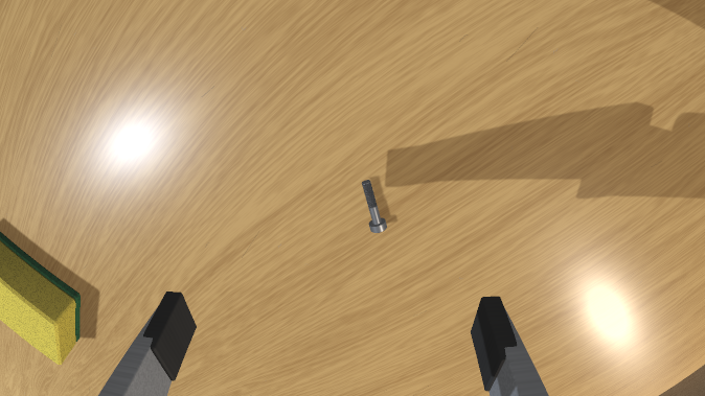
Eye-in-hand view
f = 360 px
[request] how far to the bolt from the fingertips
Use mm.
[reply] 66 mm
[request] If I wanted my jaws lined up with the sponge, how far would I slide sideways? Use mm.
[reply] left 221 mm
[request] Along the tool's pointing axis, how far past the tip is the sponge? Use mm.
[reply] 45 mm
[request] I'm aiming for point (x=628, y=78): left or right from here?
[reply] right
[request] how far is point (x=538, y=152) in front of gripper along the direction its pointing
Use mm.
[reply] 70 mm
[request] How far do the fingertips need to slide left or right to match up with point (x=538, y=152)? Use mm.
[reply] right 86 mm
